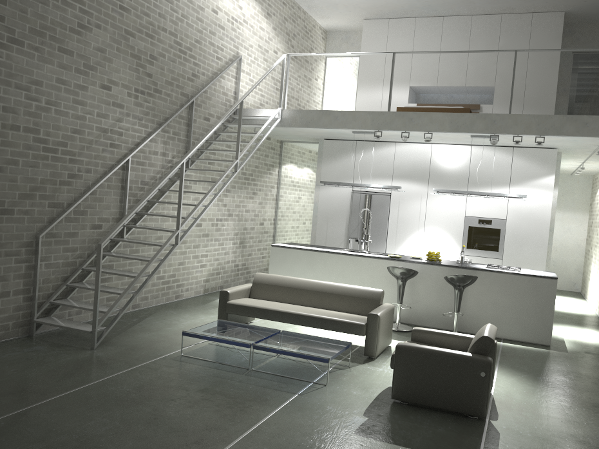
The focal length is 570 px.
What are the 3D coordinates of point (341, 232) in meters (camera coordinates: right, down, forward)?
(0.81, 0.15, 11.09)

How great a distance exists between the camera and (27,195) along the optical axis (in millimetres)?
6165

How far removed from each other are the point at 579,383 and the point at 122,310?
5.14m

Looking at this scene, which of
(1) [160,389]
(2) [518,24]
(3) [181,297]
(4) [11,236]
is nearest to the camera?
(1) [160,389]

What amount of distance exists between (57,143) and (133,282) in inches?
70.5

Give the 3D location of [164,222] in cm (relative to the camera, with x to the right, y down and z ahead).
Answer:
(-202, -3, 856)

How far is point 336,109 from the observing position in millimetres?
14246

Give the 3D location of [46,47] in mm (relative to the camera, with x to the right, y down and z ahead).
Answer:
(-2754, -1923, 6226)

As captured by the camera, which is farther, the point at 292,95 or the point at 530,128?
the point at 292,95

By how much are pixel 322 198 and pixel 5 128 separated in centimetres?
642

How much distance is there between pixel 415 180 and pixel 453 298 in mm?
2831

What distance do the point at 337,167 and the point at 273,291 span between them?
4.14 meters

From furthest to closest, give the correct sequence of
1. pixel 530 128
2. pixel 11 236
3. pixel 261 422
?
pixel 530 128, pixel 11 236, pixel 261 422

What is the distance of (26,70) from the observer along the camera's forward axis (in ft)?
19.7

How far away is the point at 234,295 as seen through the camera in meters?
7.36

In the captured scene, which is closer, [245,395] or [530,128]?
[245,395]

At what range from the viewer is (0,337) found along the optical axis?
601 cm

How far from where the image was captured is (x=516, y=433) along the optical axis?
183 inches

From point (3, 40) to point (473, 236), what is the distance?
25.6 feet

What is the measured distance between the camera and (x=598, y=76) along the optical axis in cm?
1211

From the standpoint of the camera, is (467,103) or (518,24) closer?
(518,24)

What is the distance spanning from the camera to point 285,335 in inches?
246

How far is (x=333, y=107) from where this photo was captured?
1427cm
